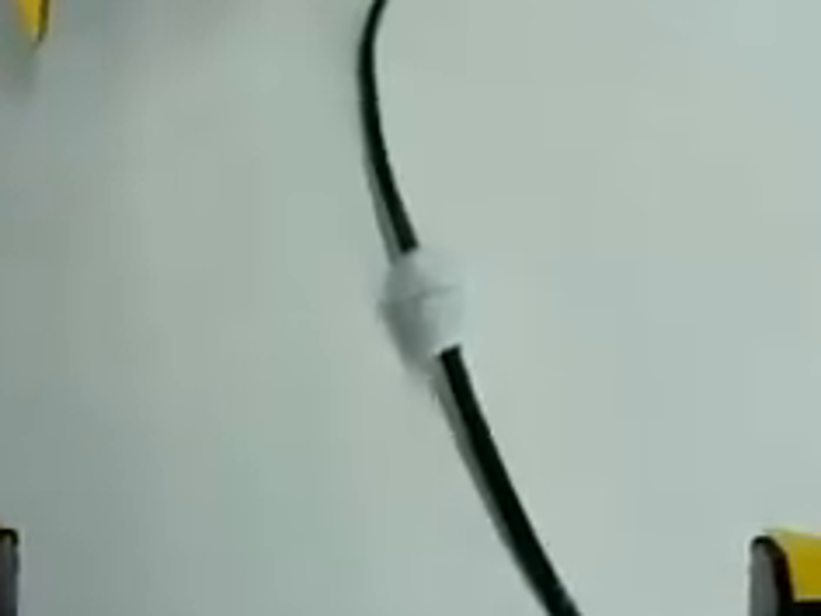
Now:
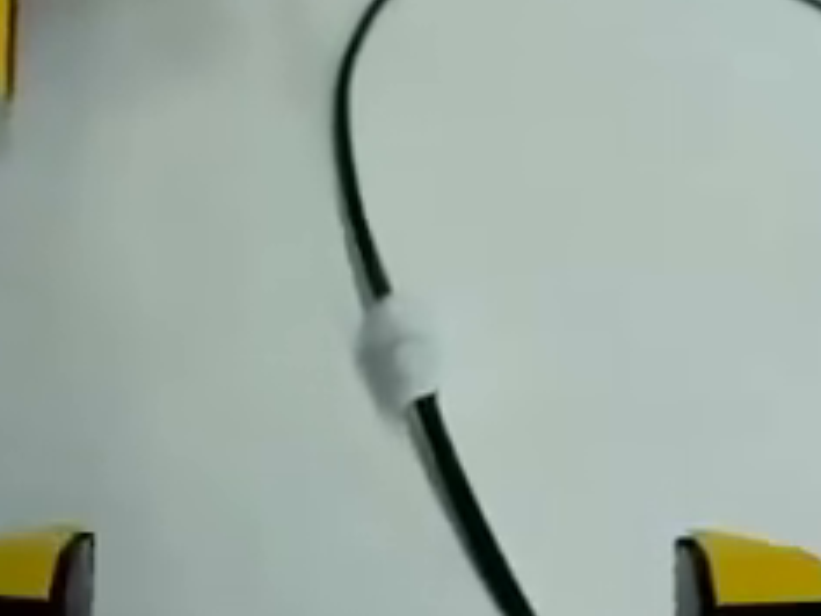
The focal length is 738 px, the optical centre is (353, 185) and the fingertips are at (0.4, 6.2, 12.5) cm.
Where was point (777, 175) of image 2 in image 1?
[793, 151]
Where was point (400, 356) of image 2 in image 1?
[426, 308]
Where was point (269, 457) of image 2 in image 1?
[293, 409]
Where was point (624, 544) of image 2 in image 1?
[646, 512]
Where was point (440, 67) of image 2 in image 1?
[467, 27]
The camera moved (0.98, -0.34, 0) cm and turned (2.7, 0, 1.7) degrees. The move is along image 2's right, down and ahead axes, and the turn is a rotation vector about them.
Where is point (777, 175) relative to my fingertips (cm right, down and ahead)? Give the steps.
Match in image 1: (793, 151)
Lens distortion: too large to triangulate
Depth by eye ≈ 29.9 cm
Right of the camera ≈ 19.4 cm
Down from the camera ≈ -0.5 cm
From the fingertips = (right, down, depth) − fingertips = (19.4, -0.5, 29.9) − (0.4, 6.2, 12.5) = (19.0, -6.7, 17.4) cm
Would the fingertips close on that exact spot? no
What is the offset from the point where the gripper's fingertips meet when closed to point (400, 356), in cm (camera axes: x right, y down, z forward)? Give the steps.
Match in image 1: (426, 308)
Lens distortion: small
Without the rotation = (426, 308) rotated by (-2.7, 0, -1.7) degrees = (431, 342)
Shift in x = 431 − 400 = 31 px
Pixels from centre = 431 − 353 = 78 px
Depth = (focal length × move right − pixels from centre × move ahead) / shift = (738 × 0.98 − 78 × 0) / 31 = (723.24 − 0) / 31 = 723.24 / 31 = 23.3 cm
Right of the camera = (x − centre x) × depth / focal length = (400 − 353) × 23.3 / 738 = 1.5 cm
Down from the camera = (y − centre y) × depth / focal length = (356 − 185) × 23.3 / 738 = 5.4 cm
From the fingertips = (right, down, depth) − fingertips = (1.5, 5.4, 23.3) − (0.4, 6.2, 12.5) = (1.1, -0.8, 10.8) cm
Would the fingertips close on that exact spot? no
